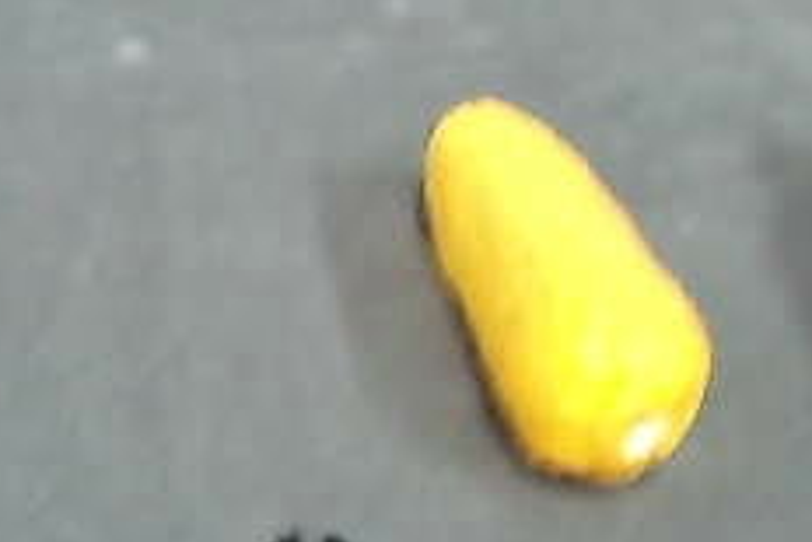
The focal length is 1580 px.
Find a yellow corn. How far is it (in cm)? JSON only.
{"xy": [596, 347], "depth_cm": 32.9}
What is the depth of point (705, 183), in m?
0.469
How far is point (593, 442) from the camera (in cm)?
32.7
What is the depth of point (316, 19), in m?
0.536
